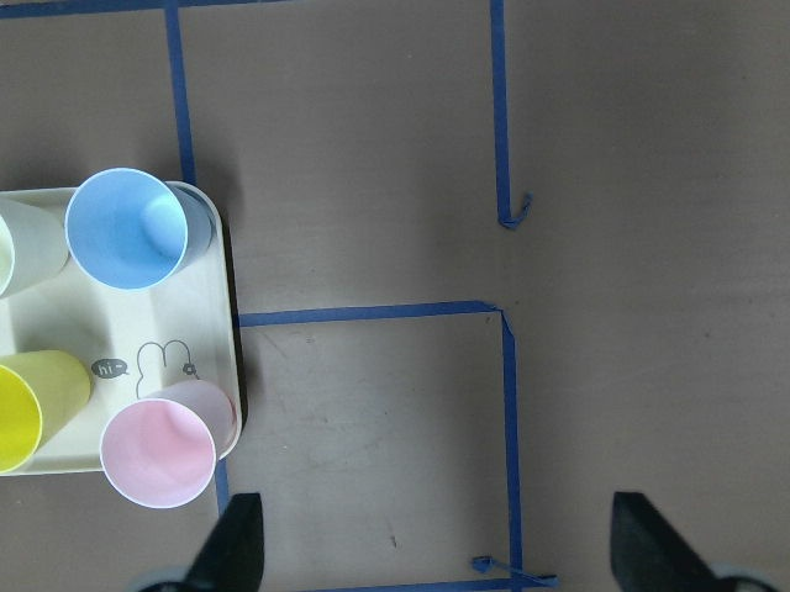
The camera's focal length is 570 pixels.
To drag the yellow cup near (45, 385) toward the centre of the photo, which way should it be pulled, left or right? Right.
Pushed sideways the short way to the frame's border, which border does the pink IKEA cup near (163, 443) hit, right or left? Left.
